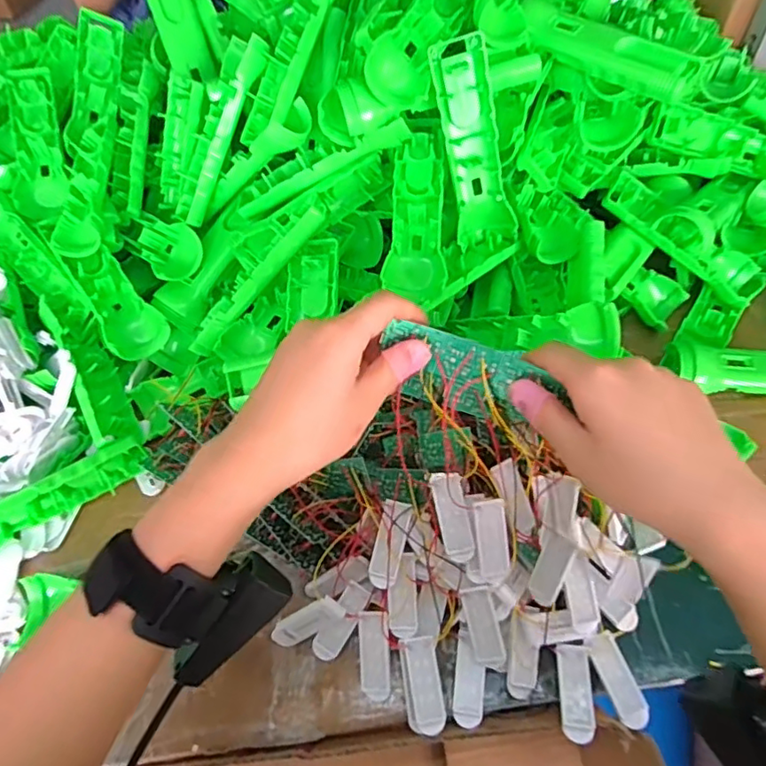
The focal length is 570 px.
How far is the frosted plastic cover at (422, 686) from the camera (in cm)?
38.6
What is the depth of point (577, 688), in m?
0.37
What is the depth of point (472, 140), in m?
0.45
